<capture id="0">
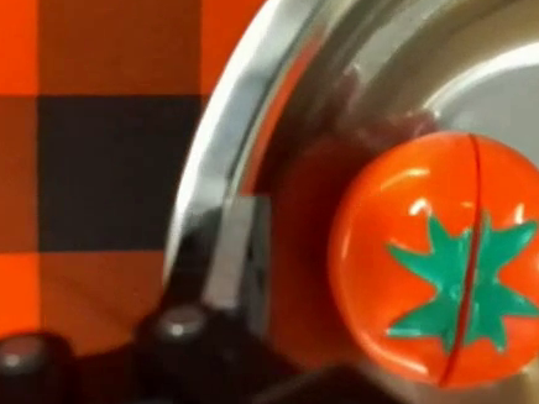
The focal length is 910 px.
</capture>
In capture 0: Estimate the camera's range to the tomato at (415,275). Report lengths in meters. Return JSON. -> {"value_m": 0.203}
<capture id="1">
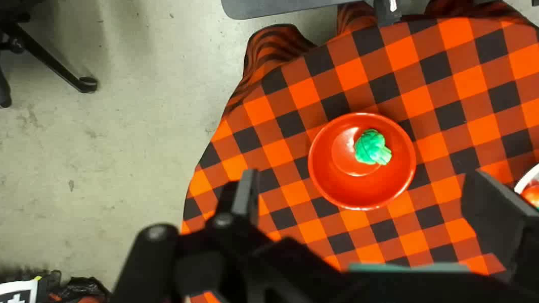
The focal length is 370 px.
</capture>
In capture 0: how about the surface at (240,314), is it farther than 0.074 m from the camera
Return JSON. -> {"value": true}
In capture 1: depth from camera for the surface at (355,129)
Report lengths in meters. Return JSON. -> {"value_m": 0.617}
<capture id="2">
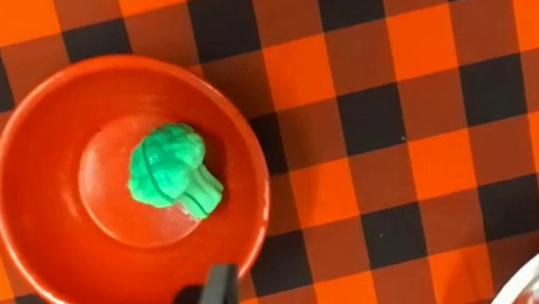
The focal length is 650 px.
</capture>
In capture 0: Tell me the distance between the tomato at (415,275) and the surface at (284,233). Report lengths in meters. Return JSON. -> {"value_m": 0.031}
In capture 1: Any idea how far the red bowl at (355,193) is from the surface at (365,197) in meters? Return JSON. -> {"value_m": 0.018}
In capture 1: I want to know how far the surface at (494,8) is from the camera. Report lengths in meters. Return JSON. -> {"value_m": 0.639}
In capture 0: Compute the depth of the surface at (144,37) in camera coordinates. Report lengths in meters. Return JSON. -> {"value_m": 0.231}
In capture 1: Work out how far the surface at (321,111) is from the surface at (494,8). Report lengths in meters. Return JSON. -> {"value_m": 0.366}
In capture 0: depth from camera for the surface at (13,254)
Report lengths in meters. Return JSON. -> {"value_m": 0.236}
